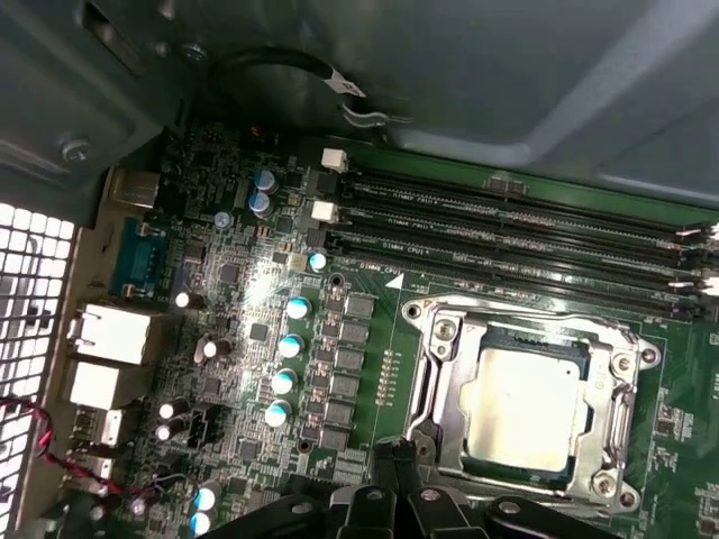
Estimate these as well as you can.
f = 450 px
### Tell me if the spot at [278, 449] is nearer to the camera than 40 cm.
Yes

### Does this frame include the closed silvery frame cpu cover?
Yes

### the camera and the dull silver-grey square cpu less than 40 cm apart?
Yes

